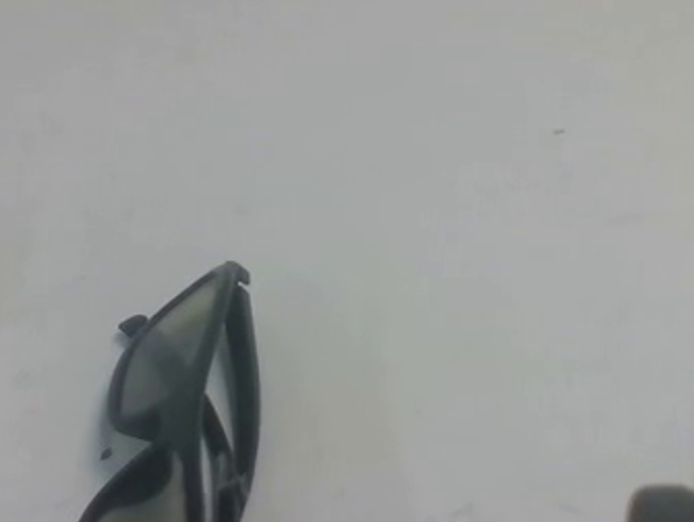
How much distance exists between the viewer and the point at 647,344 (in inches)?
13.24

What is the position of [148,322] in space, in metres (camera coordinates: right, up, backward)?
(-0.059, -0.018, -0.365)

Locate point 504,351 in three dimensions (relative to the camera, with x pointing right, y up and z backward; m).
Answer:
(0.043, -0.025, -0.343)

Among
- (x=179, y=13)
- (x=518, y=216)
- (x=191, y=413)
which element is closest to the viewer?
(x=191, y=413)

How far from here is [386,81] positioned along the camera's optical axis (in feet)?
1.53

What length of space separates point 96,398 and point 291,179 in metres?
0.11

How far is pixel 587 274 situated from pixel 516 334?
0.100 feet

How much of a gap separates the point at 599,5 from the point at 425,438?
224 mm

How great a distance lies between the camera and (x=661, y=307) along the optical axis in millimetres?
347

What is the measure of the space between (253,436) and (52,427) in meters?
0.06

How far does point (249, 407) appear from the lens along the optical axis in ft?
1.10

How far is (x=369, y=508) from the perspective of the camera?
307 millimetres

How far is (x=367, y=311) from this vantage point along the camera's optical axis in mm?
366

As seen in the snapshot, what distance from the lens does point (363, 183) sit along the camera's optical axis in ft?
1.37

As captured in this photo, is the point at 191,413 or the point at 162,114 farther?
the point at 162,114

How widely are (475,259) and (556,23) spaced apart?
0.454 feet

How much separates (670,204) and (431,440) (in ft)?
0.37

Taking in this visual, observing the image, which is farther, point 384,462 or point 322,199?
point 322,199

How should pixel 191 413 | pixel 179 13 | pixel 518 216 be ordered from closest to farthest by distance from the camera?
pixel 191 413
pixel 518 216
pixel 179 13

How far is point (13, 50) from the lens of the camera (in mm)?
544

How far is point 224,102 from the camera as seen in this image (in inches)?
18.74

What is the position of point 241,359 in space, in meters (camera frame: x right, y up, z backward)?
(-0.029, -0.027, -0.346)
